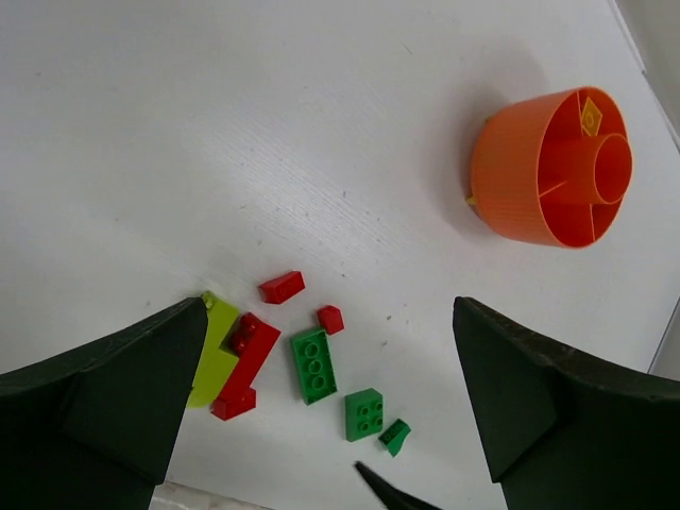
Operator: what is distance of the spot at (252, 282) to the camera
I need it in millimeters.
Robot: 337
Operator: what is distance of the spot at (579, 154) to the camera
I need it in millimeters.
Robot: 362
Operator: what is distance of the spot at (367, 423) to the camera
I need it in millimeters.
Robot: 390
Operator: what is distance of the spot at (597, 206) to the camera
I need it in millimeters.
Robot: 432
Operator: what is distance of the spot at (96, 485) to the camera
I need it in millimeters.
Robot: 86
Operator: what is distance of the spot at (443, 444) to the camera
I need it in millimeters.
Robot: 480
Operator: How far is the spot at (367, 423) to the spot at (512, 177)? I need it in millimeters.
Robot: 263
